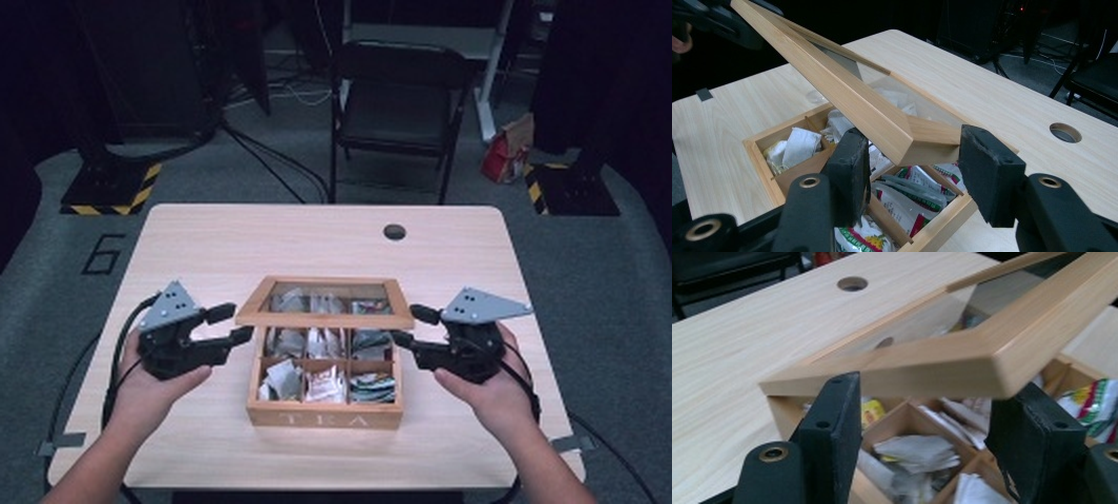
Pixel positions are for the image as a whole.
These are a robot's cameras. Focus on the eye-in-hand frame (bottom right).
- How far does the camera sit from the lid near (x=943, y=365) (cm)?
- About 8.8 centimetres.
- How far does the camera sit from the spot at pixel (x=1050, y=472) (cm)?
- About 7.2 centimetres.
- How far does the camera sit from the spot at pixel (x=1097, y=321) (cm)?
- About 47.4 centimetres.
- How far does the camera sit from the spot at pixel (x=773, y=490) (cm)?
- About 6.0 centimetres.
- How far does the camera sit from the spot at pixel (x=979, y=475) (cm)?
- About 22.6 centimetres.
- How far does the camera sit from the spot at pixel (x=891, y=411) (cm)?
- About 25.3 centimetres.
